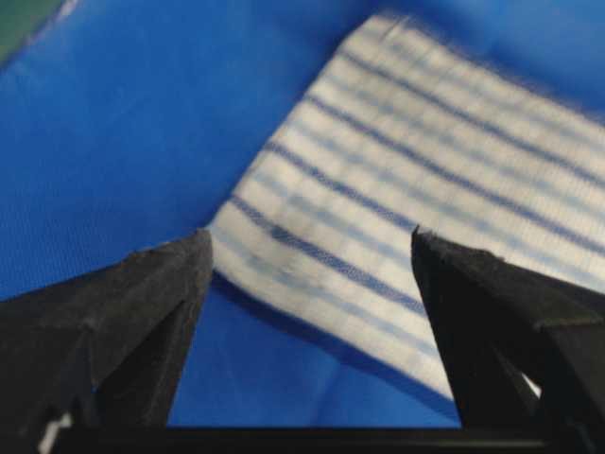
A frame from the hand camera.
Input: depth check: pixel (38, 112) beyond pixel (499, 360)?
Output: yes
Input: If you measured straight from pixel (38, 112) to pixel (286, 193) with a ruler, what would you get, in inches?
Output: 4.5 inches
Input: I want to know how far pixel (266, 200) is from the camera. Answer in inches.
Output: 9.4 inches
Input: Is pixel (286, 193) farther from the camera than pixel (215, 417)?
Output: yes
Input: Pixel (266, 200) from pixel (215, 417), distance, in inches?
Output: 3.3 inches
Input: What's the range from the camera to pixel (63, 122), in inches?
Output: 10.1 inches
